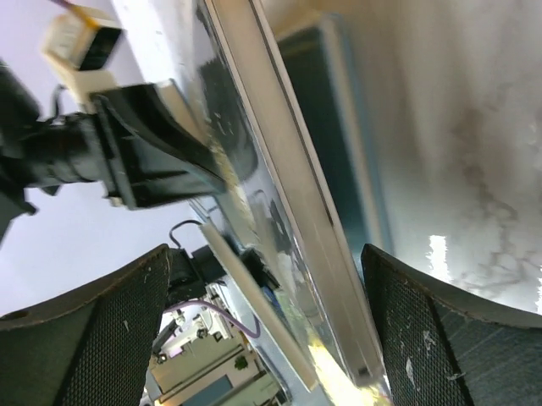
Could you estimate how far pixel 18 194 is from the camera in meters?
0.298

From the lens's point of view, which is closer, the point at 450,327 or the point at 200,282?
the point at 450,327

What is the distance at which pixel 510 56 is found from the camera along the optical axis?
0.091 meters

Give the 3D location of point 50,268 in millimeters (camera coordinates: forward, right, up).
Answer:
(737, -492, -146)

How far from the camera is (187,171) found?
10.84 inches

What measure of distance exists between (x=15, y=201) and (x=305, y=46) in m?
0.291

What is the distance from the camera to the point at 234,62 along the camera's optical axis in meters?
0.097

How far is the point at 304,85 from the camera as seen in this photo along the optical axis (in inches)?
6.19

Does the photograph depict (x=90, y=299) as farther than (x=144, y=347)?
No

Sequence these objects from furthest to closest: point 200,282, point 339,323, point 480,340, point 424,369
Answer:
point 200,282 > point 339,323 > point 424,369 > point 480,340

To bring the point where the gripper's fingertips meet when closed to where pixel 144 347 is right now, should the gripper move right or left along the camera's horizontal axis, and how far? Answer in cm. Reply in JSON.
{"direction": "left", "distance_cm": 4.1}

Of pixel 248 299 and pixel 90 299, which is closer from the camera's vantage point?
pixel 90 299

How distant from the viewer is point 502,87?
0.315ft

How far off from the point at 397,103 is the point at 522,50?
4.7cm

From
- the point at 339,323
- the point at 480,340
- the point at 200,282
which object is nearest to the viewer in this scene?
the point at 480,340

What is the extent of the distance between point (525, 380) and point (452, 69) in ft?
0.297

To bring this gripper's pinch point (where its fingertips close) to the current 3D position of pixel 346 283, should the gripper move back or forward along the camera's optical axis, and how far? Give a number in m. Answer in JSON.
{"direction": "back", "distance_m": 0.038}

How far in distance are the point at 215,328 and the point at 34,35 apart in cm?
127.7

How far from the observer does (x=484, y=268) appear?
0.426 feet

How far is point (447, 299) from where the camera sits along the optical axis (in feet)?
0.274

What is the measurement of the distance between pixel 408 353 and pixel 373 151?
89 mm

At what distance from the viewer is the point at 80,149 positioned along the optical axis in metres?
0.278

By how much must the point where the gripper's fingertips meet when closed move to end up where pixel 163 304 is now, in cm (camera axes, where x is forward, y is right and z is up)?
(-1.3, -4.2, -2.1)

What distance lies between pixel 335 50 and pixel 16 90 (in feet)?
0.871

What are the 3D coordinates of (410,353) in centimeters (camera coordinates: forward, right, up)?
(9.5, 4.1, -4.3)

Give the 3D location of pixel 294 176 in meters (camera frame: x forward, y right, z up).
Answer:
(0.104, 0.008, 0.009)

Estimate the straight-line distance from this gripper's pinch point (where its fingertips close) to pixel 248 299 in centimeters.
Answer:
22.9
